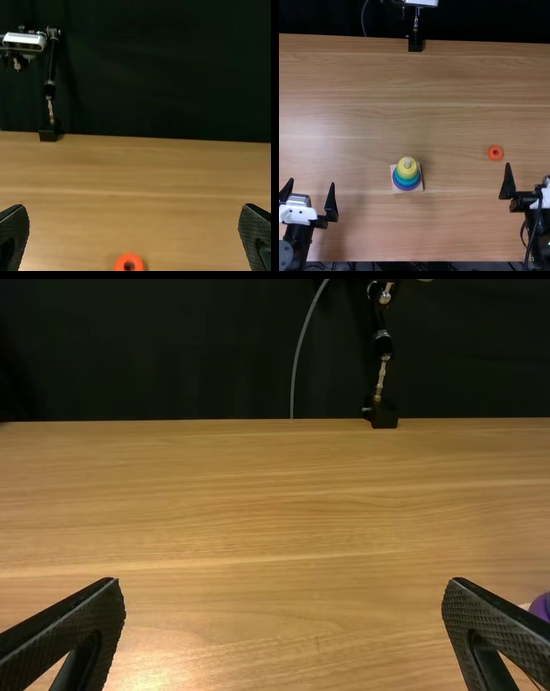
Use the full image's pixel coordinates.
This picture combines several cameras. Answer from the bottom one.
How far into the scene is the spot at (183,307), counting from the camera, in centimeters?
55.9
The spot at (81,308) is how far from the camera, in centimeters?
54.4
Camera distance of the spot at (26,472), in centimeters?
42.6
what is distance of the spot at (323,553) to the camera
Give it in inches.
12.8
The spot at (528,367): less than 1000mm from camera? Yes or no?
yes
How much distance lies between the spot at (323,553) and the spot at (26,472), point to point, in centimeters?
38.8
